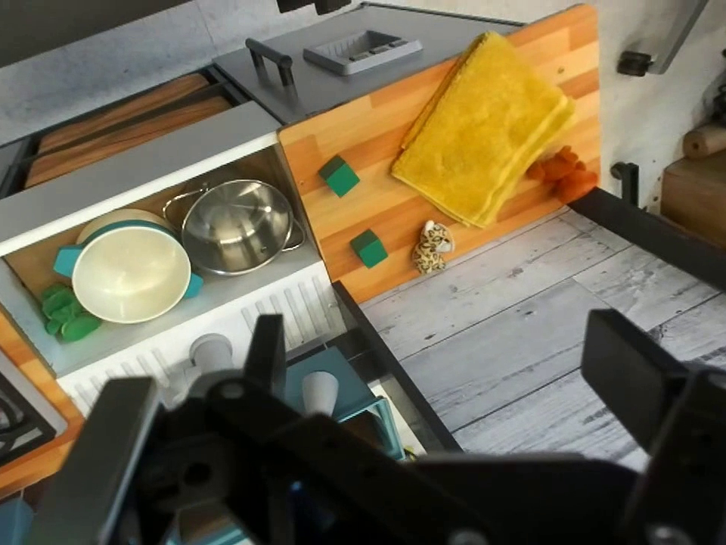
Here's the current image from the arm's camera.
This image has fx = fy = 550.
Prompt: Put a dot at the midpoint of the green cube at (368, 247) and the orange plush toy: is the green cube at (368, 247) to the dot's left or right?
a. right
b. left
Response: b.

Prompt: Placing cropped thumbnails of the green cube at (368, 247) and the orange plush toy side by side in their original left-to-right order, which would be at the right end, the orange plush toy or the green cube at (368, 247)?
a. the orange plush toy
b. the green cube
Response: a.

Prompt: Would the folded yellow cloth at (485, 128) have to move leftward in the picture to reach its centre?
a. no
b. yes
Response: b.

Prompt: If the photo were flipped vertically, which side would the cream pot at (131, 273) be on, right or left?
a. left
b. right
Response: a.

